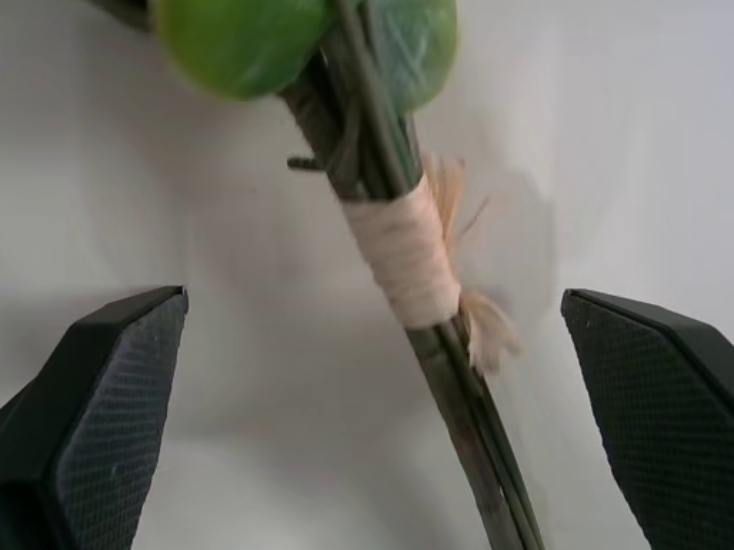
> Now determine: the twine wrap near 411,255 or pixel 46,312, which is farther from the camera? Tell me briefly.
Probably pixel 46,312.
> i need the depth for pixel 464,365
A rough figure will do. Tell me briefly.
9 cm or so.
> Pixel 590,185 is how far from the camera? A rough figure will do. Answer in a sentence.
That's 12 cm.
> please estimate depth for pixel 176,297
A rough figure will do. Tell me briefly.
About 9 cm.
